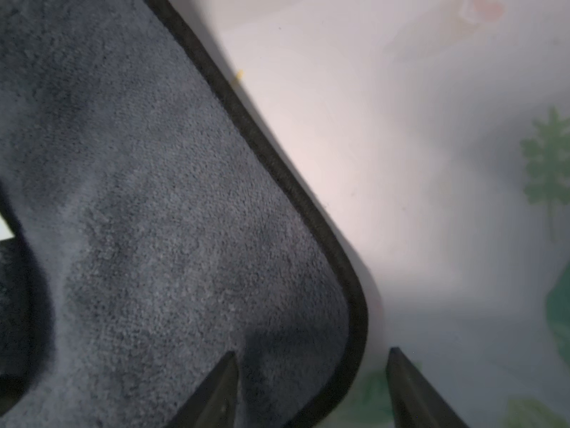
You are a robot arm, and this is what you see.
The distance between the lens and the surface at 216,197 is 11.3 cm.
The distance from the camera to the surface at 564,199 is 8.4 cm.
From the surface at 127,245 to the surface at 347,332 it is 10.4 cm.
A string stretched from the surface at 21,301 to the surface at 518,193 would measure 21.8 cm.
